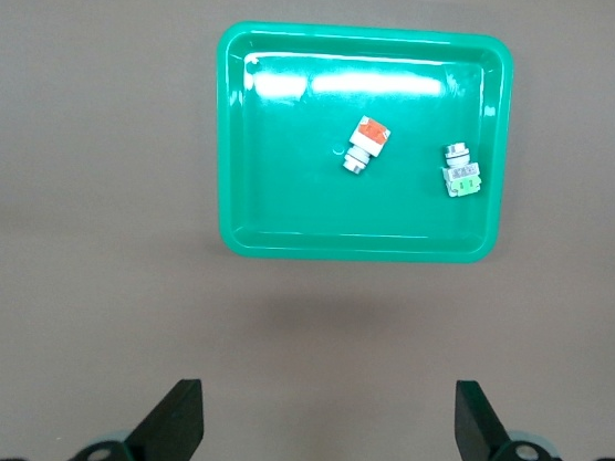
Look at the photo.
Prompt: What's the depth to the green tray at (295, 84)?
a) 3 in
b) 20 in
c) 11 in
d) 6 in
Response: b

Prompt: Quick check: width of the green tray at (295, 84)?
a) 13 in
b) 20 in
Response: a

